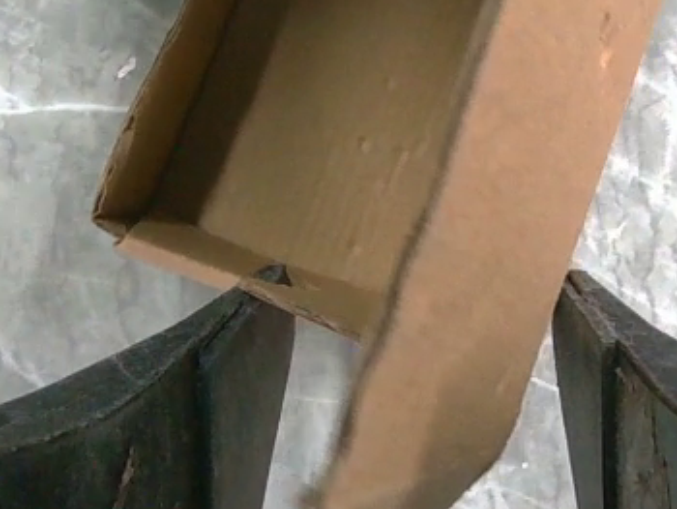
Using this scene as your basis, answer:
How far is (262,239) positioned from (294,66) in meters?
0.050

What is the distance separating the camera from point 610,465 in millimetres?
94

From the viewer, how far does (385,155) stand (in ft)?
0.732

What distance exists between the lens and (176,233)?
0.701 ft

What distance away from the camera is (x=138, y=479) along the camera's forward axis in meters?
0.084

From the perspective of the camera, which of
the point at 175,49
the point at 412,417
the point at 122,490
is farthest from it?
the point at 175,49

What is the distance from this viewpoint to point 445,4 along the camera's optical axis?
221mm

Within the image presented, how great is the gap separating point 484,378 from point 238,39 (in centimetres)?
13.7

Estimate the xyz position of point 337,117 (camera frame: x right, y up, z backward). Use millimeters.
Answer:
(0, 40, -221)

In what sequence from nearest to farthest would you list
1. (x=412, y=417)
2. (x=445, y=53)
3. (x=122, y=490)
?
1. (x=122, y=490)
2. (x=412, y=417)
3. (x=445, y=53)

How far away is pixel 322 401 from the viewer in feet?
0.747

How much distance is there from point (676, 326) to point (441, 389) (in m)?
0.170

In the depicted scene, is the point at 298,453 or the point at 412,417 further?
the point at 298,453

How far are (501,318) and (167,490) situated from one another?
0.164 ft

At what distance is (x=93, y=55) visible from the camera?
0.209 metres

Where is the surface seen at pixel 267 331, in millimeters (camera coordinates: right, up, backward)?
(-12, -13, -137)

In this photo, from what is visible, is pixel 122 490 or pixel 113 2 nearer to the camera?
pixel 122 490

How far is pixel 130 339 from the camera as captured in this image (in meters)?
0.218

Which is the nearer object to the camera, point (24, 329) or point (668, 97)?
point (24, 329)

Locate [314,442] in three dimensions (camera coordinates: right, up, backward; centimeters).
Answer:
(-0.6, -5.4, -22.8)

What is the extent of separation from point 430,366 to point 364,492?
18 mm

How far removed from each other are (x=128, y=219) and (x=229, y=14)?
0.204 ft

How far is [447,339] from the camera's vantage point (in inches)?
4.06
